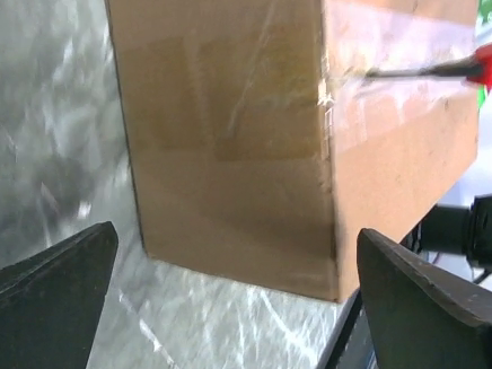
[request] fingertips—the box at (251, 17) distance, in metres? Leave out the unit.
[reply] 0.074
